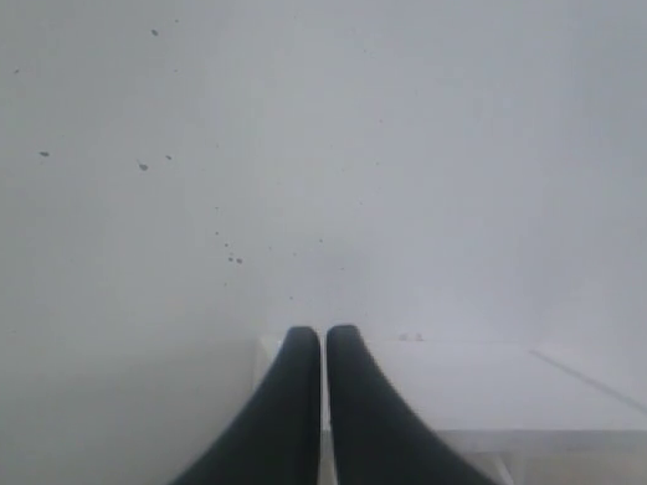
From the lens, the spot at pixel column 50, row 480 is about 0.623 m away.
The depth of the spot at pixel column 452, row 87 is 0.621 m.
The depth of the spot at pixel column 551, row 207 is 0.666 m.
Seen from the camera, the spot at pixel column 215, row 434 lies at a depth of 0.648 m.
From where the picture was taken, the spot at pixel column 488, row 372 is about 0.603 m away.
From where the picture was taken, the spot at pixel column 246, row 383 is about 0.647 m away.
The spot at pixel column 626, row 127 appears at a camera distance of 0.664 m.
